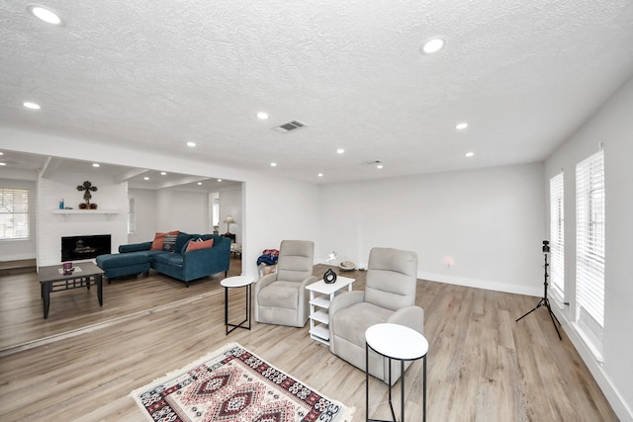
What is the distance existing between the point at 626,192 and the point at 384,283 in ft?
6.53

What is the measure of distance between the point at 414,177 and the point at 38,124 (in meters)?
6.15

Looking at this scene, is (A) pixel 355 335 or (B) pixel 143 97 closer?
(B) pixel 143 97

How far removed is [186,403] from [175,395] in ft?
0.49

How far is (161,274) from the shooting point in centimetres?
583

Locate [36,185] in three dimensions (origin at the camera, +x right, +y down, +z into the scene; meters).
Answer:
(-7.88, -0.72, 6.61)

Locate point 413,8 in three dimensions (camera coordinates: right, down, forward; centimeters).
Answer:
(44, -92, 107)

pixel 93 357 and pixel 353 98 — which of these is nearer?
pixel 353 98

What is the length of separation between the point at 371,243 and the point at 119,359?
17.3ft

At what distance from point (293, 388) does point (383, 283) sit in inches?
53.1

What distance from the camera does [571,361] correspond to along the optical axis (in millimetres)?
2393

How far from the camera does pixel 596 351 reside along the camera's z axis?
2.15 meters

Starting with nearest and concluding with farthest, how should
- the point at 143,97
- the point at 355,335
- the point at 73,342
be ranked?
1. the point at 143,97
2. the point at 355,335
3. the point at 73,342

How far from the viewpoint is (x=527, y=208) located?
14.4 feet

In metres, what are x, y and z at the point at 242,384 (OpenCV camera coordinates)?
(-0.65, 1.54, 2.08)

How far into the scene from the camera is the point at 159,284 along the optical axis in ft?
16.4

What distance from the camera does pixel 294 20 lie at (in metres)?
1.14

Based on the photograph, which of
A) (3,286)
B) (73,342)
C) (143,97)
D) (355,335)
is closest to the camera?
(143,97)

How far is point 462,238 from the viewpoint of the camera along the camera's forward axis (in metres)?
5.03

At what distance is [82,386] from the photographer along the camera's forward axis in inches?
81.1

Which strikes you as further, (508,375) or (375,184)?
(375,184)

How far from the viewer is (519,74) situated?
5.17 feet

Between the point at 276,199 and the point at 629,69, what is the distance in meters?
5.32
